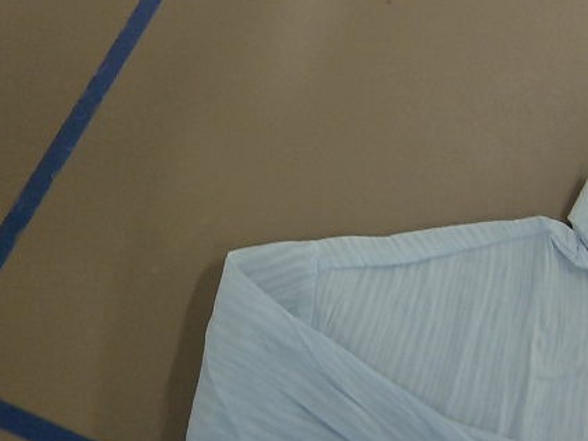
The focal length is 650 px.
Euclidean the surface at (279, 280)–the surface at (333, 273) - 2.9 centimeters
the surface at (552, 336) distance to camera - 34.8 centimeters
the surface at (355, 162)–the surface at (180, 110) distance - 9.7 centimeters
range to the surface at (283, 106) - 34.4 centimeters
